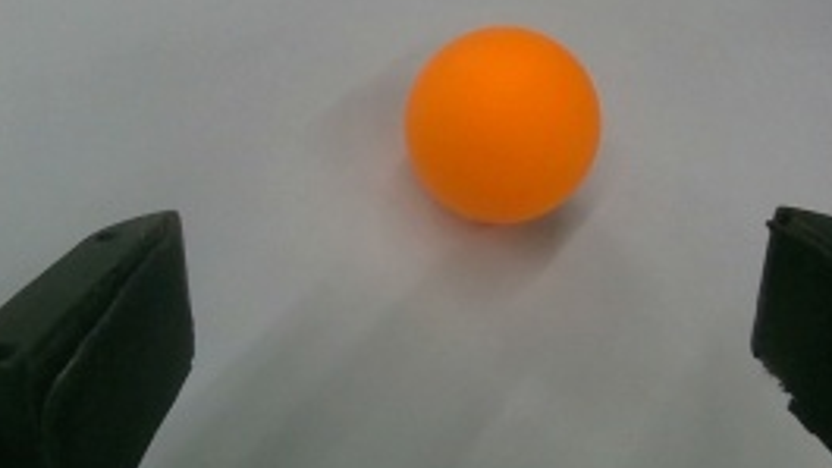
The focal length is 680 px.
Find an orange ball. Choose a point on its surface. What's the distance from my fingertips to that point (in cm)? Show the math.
Where the fingertips would meet: pixel (463, 246), depth: about 11.4 cm
Orange ball: pixel (503, 102), depth: about 12.4 cm
Forward = object depth - fingertip depth = 12.4 - 11.4 = 1.0 cm
Right of the fingertips: about 0.8 cm
Down from the fingertips: about -2.6 cm
Total distance = sqrt(forward^2 + right^2 + down^2) = sqrt(1.0^2 + 0.8^2 + (-2.6)^2) = 2.9 cm
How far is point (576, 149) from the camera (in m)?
0.129
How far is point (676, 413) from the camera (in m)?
0.137
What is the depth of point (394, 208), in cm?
15.1
